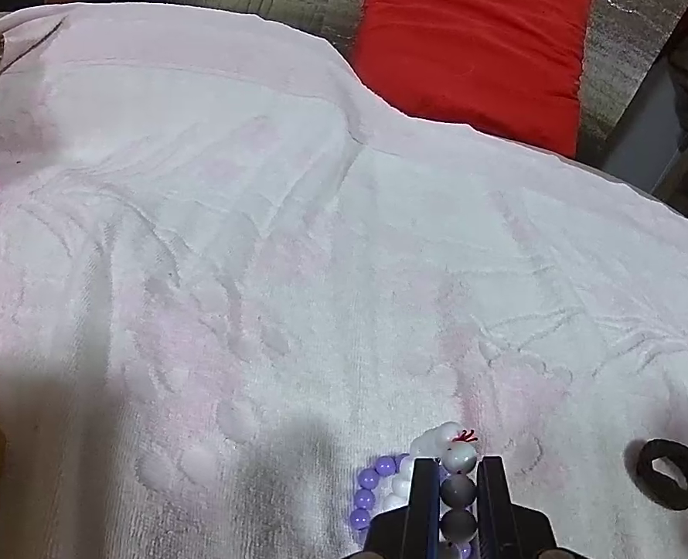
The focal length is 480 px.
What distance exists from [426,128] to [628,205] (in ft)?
0.89

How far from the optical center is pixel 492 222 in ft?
1.22

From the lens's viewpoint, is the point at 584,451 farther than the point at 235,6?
No

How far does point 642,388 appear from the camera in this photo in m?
0.24

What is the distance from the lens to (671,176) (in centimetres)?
95.8

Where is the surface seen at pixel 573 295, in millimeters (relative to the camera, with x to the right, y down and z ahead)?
(164, 9, 312)

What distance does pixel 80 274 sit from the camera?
0.23 metres

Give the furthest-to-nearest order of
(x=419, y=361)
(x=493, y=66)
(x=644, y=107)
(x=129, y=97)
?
(x=644, y=107), (x=493, y=66), (x=129, y=97), (x=419, y=361)

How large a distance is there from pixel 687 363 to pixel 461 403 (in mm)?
205

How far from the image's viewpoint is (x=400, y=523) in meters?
0.09

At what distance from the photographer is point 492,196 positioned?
1.356 ft

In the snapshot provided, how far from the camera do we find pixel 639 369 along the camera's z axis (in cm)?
25.9

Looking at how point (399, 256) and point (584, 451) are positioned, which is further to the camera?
point (399, 256)

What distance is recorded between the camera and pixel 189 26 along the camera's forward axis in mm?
447

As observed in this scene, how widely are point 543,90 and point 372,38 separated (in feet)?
0.93

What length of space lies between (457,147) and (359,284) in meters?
0.29

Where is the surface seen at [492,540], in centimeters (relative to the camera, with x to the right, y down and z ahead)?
(2.7, 5.0, 7.7)

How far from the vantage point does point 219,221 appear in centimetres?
29.9

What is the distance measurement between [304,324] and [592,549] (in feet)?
0.58

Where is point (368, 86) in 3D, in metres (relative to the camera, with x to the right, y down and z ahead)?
(0.023, -0.274, 0.634)

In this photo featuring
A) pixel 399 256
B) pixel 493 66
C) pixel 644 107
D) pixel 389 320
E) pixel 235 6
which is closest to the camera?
pixel 389 320

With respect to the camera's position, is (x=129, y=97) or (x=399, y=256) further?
(x=129, y=97)

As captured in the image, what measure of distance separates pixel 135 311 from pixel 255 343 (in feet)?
0.21
